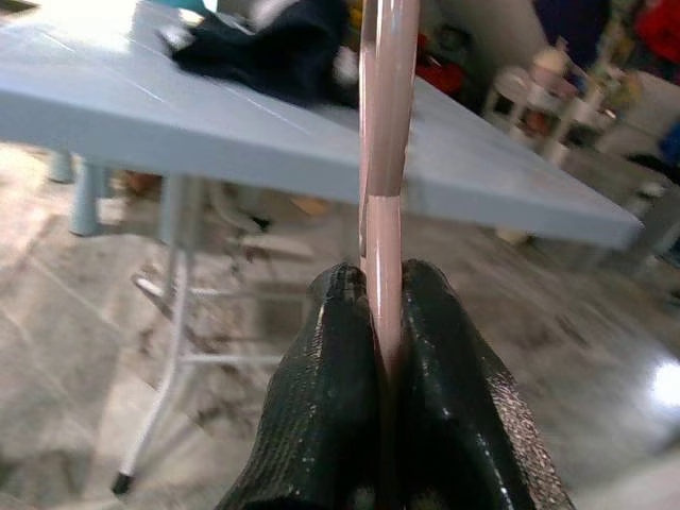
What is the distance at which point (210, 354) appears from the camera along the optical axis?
109.1 cm

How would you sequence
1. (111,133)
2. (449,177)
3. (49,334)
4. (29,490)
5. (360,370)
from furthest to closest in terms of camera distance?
(49,334) → (29,490) → (449,177) → (111,133) → (360,370)

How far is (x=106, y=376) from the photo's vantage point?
95.4 cm

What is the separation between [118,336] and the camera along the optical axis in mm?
1048

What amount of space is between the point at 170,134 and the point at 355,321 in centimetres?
31.1

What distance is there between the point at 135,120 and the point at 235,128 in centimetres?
7.7

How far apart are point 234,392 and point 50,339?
0.440 m

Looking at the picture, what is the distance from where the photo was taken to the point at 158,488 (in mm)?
808

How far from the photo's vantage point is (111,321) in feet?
3.545

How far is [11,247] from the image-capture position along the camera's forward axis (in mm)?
1191

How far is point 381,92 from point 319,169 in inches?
11.62

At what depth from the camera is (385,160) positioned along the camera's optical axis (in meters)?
0.085

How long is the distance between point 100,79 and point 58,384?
802mm

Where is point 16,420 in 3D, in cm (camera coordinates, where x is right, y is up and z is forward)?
(-63.1, -33.1, 83.5)

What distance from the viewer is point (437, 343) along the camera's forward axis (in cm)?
6.4

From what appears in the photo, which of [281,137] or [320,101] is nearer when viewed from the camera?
[281,137]

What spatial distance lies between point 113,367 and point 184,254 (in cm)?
36.4

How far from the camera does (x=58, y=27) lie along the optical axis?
0.463m

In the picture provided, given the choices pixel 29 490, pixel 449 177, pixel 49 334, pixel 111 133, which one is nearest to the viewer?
pixel 111 133

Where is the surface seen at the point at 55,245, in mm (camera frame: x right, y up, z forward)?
(-826, 12, 1241)

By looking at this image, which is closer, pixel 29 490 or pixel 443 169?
pixel 443 169

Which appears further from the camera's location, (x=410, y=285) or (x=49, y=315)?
(x=49, y=315)

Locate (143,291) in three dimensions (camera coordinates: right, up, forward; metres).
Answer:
(-0.546, -0.115, 1.193)
